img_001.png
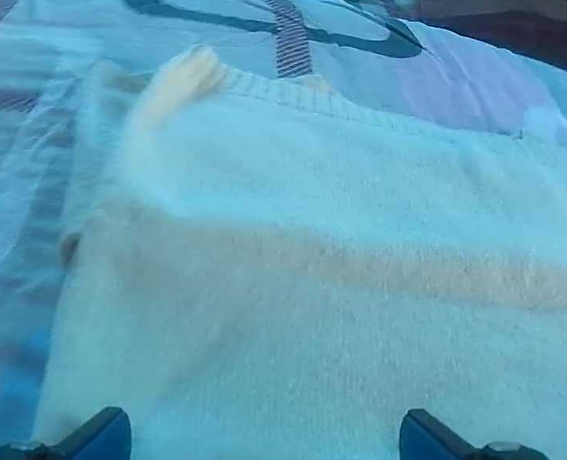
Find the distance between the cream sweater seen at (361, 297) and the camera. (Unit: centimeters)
~23.8 centimetres
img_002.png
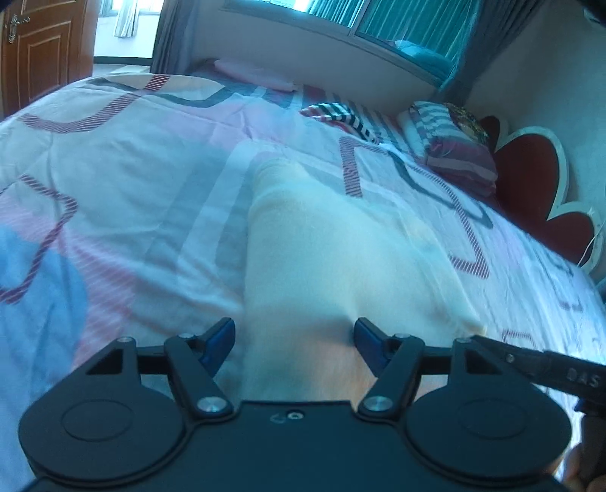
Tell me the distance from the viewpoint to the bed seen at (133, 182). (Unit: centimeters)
~21.3 centimetres
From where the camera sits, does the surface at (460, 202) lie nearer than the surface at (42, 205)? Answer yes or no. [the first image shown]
no
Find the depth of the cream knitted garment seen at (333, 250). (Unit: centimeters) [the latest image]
~18.1 centimetres
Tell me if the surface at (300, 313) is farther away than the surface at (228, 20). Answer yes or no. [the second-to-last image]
no
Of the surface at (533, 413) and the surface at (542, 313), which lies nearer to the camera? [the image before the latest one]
the surface at (533, 413)
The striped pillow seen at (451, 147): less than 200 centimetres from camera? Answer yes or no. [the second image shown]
yes
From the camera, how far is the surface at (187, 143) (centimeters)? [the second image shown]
~27.7 centimetres
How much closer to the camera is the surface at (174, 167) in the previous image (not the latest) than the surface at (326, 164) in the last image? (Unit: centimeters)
10.1 centimetres
